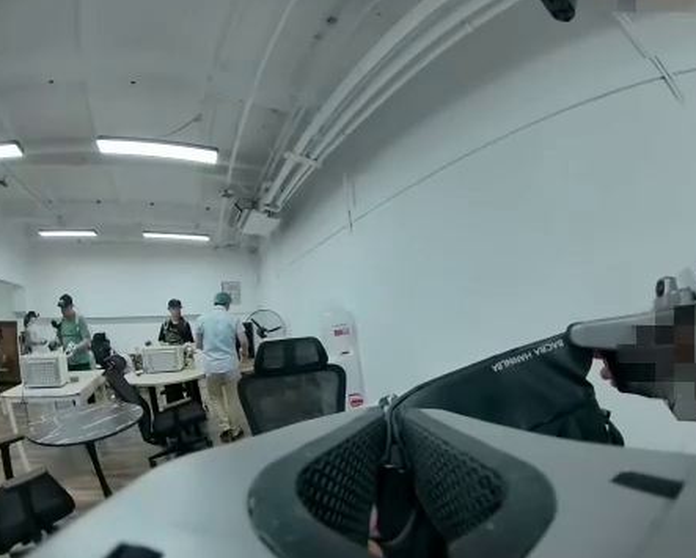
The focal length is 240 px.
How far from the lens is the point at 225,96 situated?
2363mm

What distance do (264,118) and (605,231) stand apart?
11.982 feet

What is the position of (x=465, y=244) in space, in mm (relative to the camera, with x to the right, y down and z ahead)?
(733, -225, 1363)

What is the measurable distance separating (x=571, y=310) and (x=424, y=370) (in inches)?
42.76

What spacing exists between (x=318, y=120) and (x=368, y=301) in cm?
165.9

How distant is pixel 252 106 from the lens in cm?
258.0

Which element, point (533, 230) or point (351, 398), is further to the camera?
point (351, 398)

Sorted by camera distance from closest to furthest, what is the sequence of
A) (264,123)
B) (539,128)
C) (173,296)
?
(539,128)
(264,123)
(173,296)

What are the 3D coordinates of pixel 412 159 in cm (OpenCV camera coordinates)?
(49.6, -98.5, 177.6)

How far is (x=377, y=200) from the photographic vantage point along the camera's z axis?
2139mm

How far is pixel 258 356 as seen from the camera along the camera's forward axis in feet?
3.75

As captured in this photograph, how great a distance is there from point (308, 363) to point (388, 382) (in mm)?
1054

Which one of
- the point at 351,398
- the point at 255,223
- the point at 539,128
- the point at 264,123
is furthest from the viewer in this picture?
the point at 255,223

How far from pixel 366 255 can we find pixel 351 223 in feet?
1.55

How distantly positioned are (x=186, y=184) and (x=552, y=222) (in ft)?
16.60

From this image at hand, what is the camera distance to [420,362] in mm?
1672

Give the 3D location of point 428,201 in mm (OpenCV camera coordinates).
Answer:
(571, -572, 1625)

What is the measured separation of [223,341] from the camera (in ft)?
8.13

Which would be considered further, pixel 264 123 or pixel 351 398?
pixel 264 123

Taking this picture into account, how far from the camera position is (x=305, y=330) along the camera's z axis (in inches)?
142.67

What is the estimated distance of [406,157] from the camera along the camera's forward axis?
1.83m

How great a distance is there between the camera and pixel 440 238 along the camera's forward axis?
153.0cm

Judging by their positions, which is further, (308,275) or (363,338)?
(308,275)
